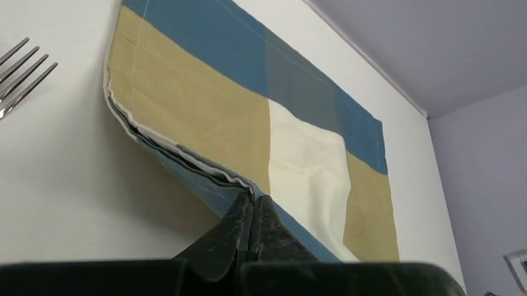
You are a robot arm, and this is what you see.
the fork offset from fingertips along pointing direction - 0.078 meters
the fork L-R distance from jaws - 0.153 meters to the left
